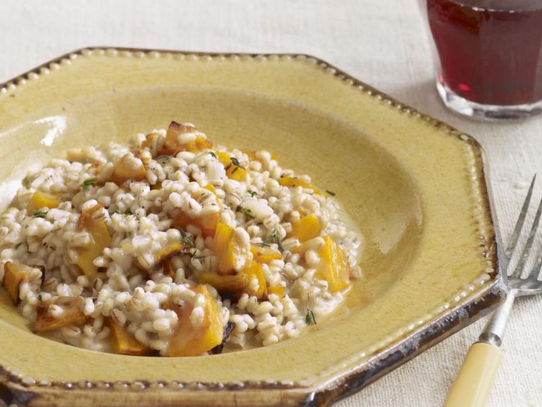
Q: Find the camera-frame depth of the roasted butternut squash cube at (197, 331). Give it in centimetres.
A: 63.2
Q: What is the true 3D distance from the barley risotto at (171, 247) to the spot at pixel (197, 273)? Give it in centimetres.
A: 1.6
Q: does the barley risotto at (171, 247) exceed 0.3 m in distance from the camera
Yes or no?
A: Yes.
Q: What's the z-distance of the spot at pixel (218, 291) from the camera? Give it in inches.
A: 26.1
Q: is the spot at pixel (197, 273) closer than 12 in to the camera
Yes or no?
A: No.
